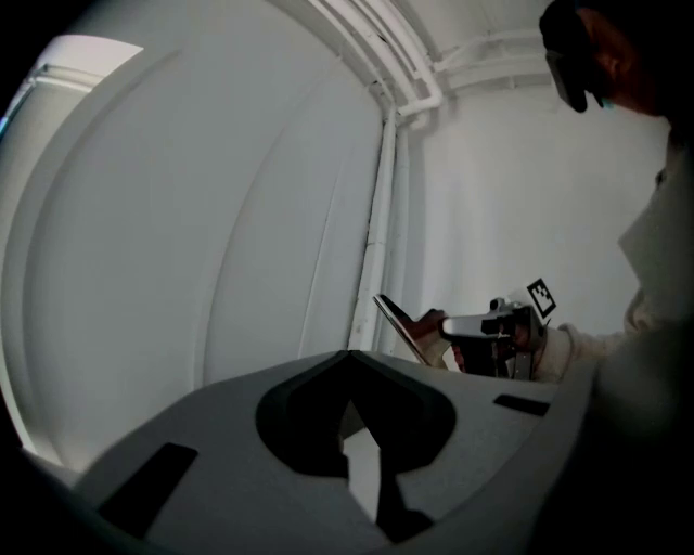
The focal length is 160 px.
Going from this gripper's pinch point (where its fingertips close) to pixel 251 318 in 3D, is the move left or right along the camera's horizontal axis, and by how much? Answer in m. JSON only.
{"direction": "left", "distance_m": 0.266}

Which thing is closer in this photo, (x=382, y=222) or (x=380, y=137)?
(x=382, y=222)

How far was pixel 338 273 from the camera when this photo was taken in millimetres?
636

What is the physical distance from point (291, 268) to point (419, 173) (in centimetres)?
131.4

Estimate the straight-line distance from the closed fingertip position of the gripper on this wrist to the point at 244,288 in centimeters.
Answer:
38.4

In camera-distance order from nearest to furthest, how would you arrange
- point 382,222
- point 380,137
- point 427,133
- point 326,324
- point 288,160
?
1. point 288,160
2. point 326,324
3. point 382,222
4. point 380,137
5. point 427,133

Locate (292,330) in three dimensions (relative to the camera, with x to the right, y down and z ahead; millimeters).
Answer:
(-176, 173, 488)

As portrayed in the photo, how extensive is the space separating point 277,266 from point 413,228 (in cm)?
99.4

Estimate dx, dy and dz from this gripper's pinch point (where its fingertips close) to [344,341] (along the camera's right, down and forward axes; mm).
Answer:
(-24, 232, 561)

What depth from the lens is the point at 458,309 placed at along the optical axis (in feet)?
2.731

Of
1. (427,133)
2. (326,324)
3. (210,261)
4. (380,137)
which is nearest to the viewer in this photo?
(210,261)

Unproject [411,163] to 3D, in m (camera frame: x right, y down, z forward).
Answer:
(0.562, -0.998, 1.231)

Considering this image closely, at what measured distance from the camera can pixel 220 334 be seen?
33.0cm

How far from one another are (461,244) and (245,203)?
110.7 cm

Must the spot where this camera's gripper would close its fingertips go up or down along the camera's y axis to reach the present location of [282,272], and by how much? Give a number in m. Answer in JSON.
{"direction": "up", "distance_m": 0.062}

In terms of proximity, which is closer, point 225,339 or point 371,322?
point 225,339

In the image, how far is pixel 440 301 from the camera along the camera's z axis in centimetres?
90.1

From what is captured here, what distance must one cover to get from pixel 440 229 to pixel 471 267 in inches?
12.65

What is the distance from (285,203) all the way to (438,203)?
1060 millimetres

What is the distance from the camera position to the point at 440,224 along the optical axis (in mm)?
995

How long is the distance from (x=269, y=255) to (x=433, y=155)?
1.523 meters

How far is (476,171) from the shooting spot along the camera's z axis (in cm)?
88.9

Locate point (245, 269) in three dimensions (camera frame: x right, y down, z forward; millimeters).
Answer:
(-262, -16, 379)

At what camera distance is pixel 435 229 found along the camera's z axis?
3.321 feet

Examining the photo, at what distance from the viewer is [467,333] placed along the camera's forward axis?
0.586 feet

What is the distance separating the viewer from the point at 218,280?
0.329 meters
